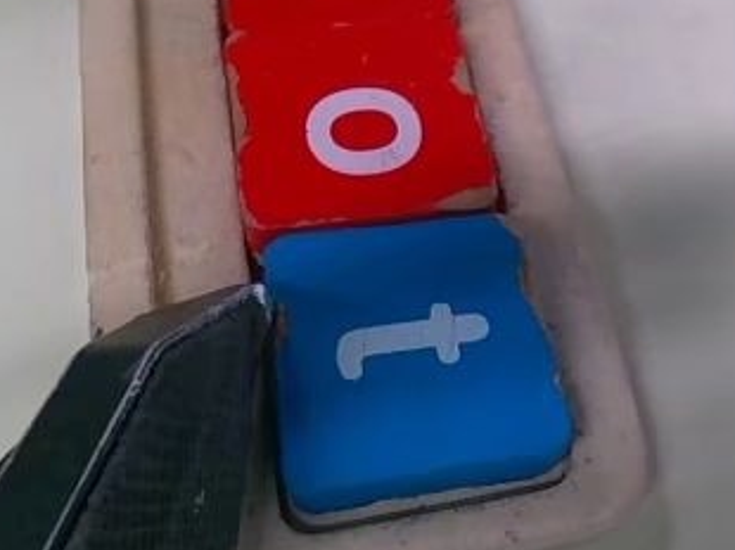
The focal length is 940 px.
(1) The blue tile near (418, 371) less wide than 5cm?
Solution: Yep.
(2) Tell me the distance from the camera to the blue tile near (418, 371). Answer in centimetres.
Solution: 10.2cm.
